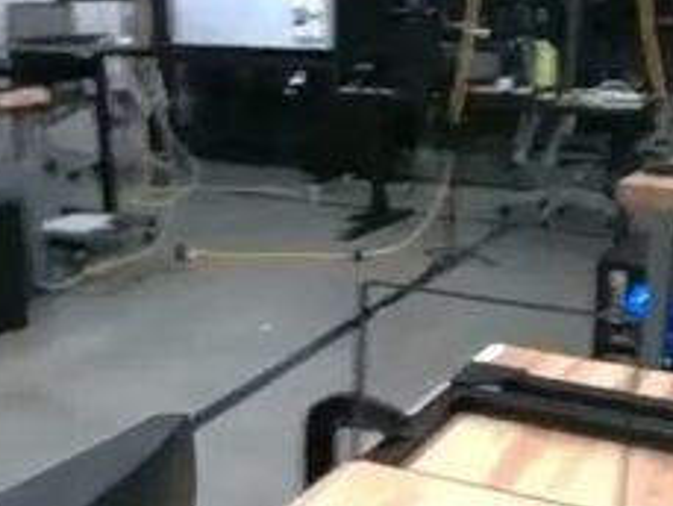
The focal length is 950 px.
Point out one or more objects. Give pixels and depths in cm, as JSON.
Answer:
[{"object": "table", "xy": [518, 460], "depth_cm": 77.8}]

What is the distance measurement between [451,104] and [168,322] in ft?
4.400

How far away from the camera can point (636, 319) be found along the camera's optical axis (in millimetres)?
2349

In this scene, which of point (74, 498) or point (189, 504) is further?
point (189, 504)

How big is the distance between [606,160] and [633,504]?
3.282 metres

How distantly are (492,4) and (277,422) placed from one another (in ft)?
6.675

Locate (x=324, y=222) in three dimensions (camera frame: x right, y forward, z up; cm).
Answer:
(-4.0, 434.2, 13.6)

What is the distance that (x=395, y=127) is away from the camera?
154.75 inches

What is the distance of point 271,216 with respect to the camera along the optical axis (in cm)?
442.1

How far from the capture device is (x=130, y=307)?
377.9cm

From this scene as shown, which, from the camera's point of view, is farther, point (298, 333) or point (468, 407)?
point (298, 333)

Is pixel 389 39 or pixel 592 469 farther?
pixel 389 39

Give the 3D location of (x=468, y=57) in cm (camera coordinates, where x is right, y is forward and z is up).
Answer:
(50.8, 359.9, 73.6)

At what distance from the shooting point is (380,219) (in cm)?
413.6

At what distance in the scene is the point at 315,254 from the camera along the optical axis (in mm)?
4076

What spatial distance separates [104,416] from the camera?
2784 millimetres

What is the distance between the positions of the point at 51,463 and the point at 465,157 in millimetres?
2220

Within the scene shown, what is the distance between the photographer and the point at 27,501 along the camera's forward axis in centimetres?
8.4
